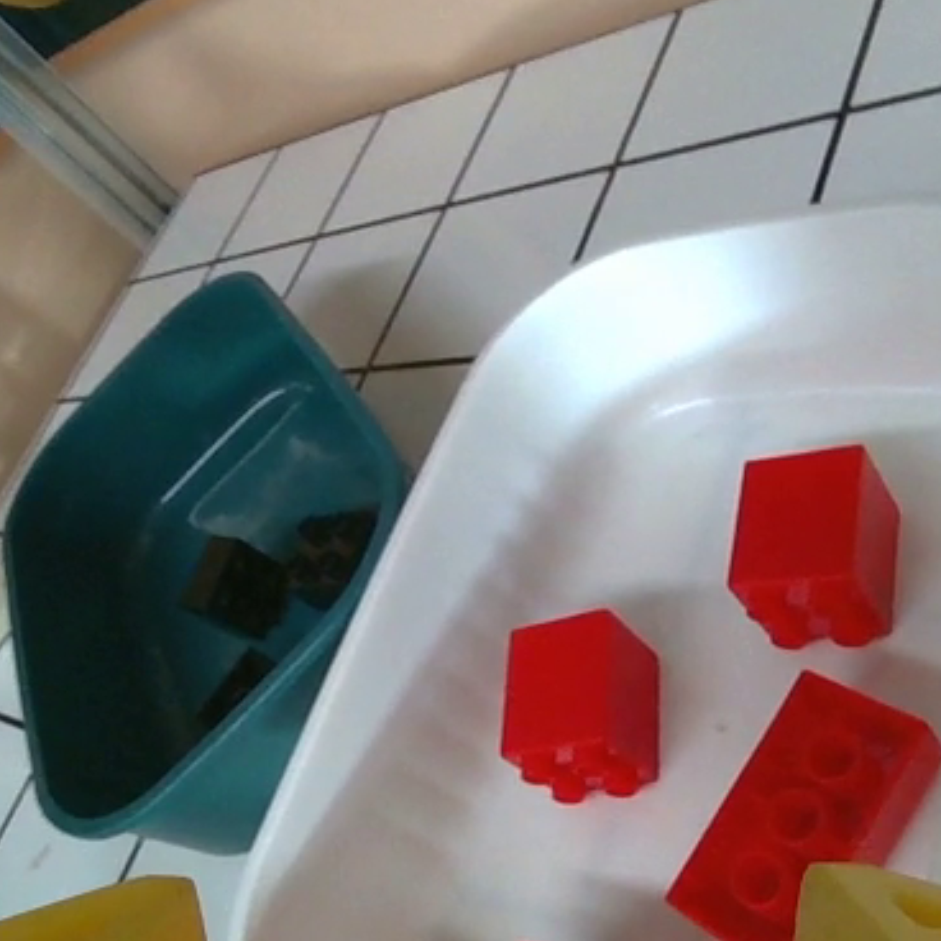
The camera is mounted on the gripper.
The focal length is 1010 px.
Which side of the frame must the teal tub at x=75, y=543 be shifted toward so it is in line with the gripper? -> right
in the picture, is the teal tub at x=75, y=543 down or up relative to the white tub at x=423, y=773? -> up
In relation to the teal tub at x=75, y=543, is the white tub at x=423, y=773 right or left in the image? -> right
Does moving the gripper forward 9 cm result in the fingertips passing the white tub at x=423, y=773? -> no
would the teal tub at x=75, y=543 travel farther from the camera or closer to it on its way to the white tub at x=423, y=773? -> closer
